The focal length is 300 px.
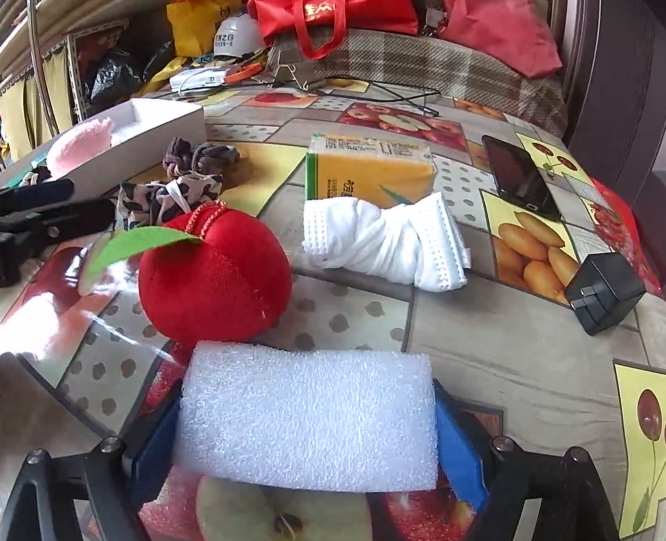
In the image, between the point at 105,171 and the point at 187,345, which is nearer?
the point at 187,345

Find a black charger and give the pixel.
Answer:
[605,293]

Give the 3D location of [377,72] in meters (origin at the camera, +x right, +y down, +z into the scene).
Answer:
(0.115, -0.472, 0.598)

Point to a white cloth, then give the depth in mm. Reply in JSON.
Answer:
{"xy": [384, 242], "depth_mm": 145}

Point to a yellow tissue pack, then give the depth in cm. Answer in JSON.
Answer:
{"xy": [369, 172], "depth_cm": 16.0}

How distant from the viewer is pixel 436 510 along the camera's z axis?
0.271ft

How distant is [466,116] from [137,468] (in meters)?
0.548

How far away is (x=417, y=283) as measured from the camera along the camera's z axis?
5.79 inches

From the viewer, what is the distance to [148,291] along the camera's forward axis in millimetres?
102

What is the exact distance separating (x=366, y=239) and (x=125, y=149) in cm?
23.7

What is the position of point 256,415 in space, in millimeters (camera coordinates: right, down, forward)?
(-24, 47, 88)

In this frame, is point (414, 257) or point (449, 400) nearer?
point (449, 400)

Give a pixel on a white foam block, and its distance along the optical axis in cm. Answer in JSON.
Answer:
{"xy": [308, 420], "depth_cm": 8.8}

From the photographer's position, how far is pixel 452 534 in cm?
7.5

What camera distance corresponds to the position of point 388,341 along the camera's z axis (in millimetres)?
137

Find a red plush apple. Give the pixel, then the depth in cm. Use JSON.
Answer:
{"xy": [213, 281], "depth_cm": 10.1}

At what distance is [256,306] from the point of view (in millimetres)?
109

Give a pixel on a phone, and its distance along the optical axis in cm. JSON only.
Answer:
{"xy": [520, 177], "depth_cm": 27.3}

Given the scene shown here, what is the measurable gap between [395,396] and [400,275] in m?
0.068

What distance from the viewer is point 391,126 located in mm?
337

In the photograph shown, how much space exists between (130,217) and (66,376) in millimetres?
101

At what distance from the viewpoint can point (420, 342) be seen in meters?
0.137

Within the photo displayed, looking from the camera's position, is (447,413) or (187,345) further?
(187,345)
